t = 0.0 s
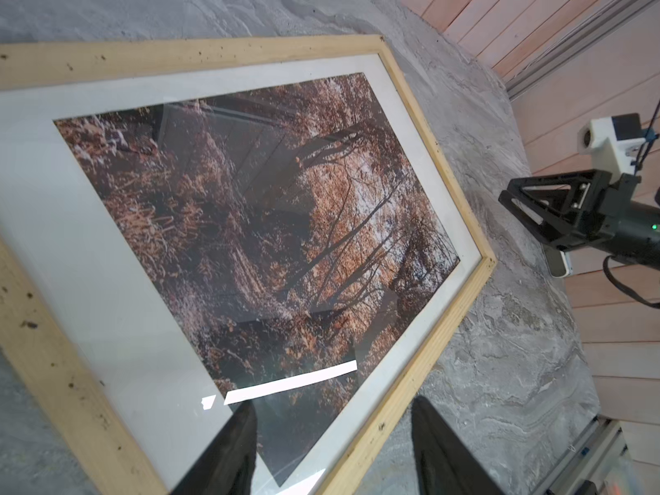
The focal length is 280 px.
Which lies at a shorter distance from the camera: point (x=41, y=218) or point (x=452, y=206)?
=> point (x=41, y=218)
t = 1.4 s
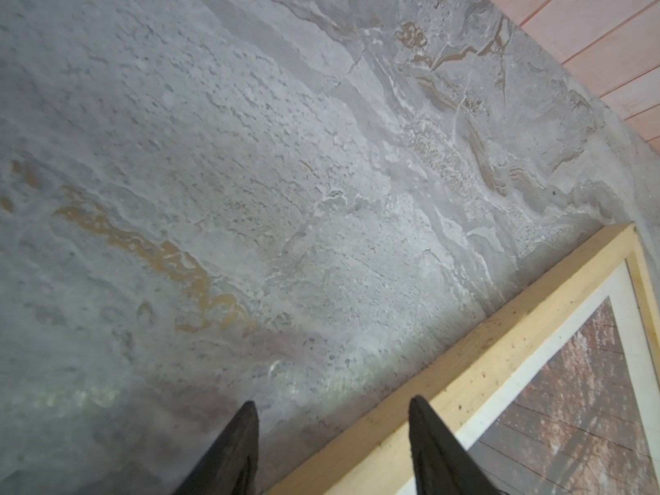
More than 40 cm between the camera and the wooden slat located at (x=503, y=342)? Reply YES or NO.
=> NO
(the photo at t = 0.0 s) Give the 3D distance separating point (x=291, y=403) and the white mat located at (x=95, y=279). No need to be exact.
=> 15 cm
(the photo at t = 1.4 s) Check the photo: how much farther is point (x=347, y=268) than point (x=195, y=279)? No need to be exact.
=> 3 cm
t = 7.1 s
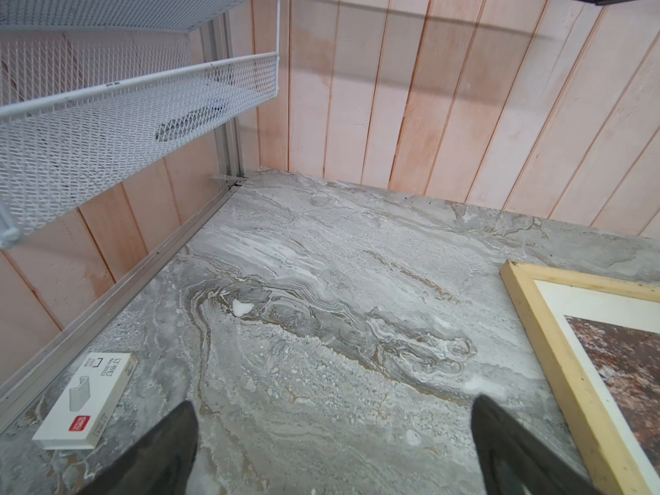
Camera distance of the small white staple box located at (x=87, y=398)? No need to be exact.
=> 19 cm
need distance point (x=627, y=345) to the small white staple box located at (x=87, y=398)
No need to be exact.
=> 46 cm
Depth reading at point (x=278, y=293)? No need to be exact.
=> 29 cm
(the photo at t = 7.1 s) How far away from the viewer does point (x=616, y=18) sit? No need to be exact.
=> 35 cm
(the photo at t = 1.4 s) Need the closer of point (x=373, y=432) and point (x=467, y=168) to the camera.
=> point (x=373, y=432)
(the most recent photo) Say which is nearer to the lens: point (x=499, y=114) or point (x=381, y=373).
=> point (x=381, y=373)
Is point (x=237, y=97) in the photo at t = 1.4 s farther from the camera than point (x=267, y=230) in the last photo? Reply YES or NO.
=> NO
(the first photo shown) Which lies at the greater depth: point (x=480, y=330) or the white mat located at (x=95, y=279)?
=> point (x=480, y=330)
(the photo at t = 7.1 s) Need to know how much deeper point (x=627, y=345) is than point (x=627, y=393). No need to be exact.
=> 4 cm
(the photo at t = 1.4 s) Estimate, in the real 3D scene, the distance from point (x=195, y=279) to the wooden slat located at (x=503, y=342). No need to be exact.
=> 15 cm
